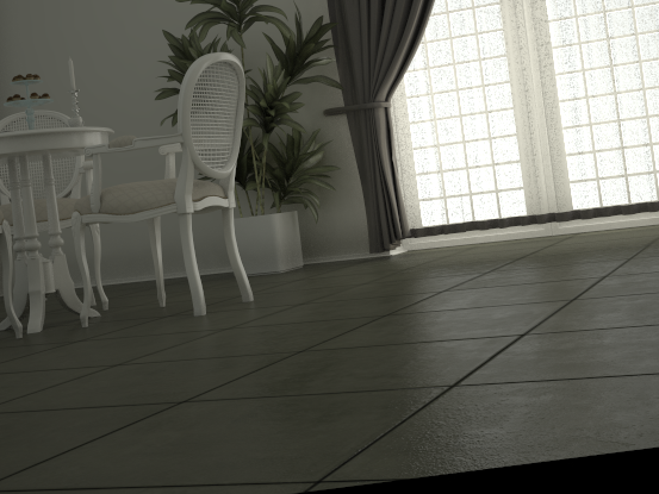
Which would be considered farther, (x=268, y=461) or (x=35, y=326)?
(x=35, y=326)

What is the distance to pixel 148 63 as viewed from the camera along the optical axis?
729cm

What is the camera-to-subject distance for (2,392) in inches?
114

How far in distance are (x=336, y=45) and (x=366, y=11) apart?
0.31 metres

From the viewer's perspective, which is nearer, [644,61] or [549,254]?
[549,254]

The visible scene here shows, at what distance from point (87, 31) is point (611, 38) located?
370 centimetres

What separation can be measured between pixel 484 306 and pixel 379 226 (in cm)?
309

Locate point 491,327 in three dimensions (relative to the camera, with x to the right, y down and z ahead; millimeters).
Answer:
(434, 217, 2824)

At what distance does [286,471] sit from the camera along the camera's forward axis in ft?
5.31

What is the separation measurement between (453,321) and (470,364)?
75cm

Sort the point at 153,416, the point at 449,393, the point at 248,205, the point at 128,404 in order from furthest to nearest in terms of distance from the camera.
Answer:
the point at 248,205
the point at 128,404
the point at 153,416
the point at 449,393

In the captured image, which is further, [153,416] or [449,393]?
[153,416]

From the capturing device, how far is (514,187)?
6298 millimetres

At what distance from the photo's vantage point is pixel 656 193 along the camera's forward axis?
587 centimetres

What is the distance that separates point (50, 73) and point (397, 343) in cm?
551

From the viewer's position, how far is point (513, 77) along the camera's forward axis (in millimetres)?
6175

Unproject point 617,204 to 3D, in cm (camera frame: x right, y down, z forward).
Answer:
(168, -24, 604)

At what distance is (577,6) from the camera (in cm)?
601

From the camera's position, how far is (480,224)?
6.31m

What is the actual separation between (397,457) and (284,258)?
4.81 m

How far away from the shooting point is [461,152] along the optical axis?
6381 millimetres

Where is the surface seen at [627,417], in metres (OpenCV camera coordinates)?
(0.46, 0.27, 1.64)

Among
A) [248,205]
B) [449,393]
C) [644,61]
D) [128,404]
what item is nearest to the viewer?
[449,393]
